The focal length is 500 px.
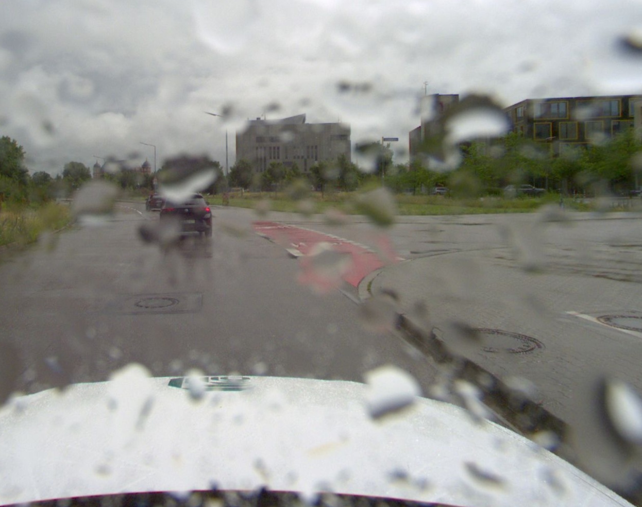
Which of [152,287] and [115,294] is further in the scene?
[152,287]

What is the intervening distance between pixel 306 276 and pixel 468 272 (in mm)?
2693

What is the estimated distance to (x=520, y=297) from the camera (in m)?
7.06

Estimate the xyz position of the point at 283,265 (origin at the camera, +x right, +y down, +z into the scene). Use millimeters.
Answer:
(-839, 236, 10230)

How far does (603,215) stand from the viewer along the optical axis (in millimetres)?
26898

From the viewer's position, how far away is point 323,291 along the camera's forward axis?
25.1 ft

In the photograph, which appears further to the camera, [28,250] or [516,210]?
[516,210]

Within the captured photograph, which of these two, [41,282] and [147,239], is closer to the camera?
[41,282]

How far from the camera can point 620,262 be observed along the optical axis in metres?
10.6

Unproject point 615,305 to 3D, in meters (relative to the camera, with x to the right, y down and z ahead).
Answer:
(3.18, 0.52, 6.74)

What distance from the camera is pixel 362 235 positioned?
16960 mm

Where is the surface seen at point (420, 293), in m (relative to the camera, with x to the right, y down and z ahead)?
(1.23, 0.50, 7.35)

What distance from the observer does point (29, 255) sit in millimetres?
15299

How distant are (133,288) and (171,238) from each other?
8300mm

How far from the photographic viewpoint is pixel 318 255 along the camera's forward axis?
1200 cm

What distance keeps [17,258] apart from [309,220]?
13.5m

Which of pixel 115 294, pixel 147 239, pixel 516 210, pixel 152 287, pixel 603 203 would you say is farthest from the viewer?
pixel 603 203

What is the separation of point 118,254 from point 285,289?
19.6 feet

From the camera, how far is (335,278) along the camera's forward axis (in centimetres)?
879

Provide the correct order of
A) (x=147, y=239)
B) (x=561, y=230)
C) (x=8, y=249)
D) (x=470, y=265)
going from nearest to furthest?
(x=470, y=265), (x=8, y=249), (x=147, y=239), (x=561, y=230)

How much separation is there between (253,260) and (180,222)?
18.6 feet

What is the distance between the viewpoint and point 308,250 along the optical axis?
42.0 ft

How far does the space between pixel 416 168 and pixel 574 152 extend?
17.3 meters
